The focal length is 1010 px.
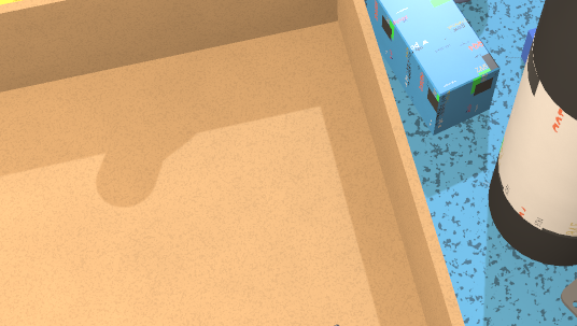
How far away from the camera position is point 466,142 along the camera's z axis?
1.863ft

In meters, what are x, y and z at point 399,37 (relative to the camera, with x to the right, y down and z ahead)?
(0.061, -0.069, 0.550)

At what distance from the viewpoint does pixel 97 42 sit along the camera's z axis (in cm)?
57.2

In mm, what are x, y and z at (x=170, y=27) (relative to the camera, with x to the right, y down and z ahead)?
(-66, -77, 574)

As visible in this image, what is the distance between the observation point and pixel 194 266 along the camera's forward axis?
541 mm

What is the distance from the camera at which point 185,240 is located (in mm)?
548

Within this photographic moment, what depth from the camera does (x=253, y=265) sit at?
0.540 meters

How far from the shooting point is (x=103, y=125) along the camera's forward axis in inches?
22.91

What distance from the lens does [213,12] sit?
1.871 ft

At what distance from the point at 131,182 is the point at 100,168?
0.020 metres

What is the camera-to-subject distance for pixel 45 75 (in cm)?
59.0

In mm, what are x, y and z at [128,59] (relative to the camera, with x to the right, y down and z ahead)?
(-93, -60, 594)

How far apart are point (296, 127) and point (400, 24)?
0.273ft

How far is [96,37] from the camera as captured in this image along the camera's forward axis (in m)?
0.567
